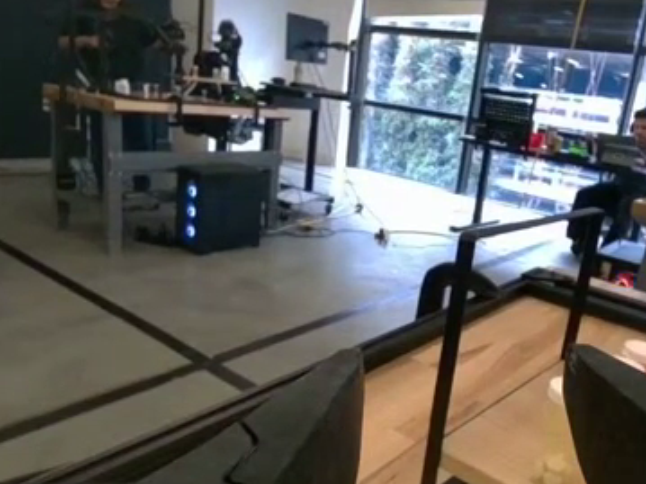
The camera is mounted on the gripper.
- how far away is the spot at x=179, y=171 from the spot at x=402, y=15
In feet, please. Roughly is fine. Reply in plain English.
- I get 8 ft.
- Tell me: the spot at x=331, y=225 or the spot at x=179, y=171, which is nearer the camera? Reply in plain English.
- Going with the spot at x=179, y=171.
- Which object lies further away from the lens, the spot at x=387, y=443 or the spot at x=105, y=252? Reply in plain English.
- The farther one is the spot at x=105, y=252.
